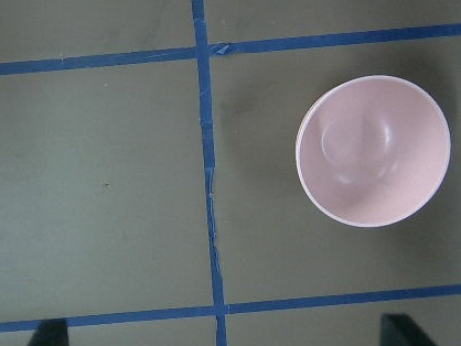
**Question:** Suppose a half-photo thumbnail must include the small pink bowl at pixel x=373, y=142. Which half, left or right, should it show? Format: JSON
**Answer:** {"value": "right"}

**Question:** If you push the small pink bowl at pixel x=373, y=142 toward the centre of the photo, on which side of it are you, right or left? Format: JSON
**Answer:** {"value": "right"}

